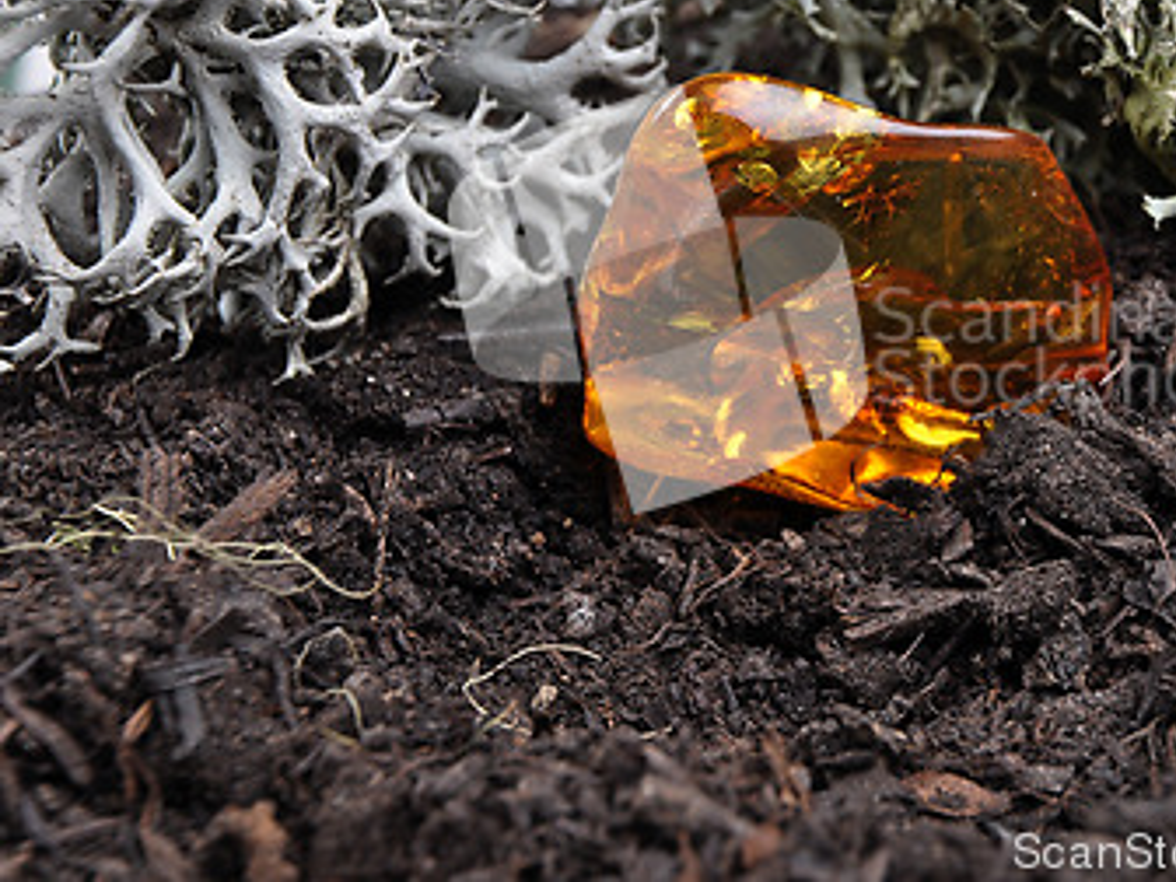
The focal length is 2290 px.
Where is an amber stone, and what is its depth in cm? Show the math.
Pixel: (824, 292)
Edges: (579, 327), (1104, 257)
Size in the image = √((1104 - 579)² + (327 - 257)²) = 530 px
True size ≈ 4.3 cm
Depth = focal length × true size / size in the image = 2290 × 4.3 / 530 = 18.6 cm
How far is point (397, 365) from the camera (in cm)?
19.7
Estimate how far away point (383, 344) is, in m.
0.20
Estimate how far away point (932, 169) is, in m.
0.19
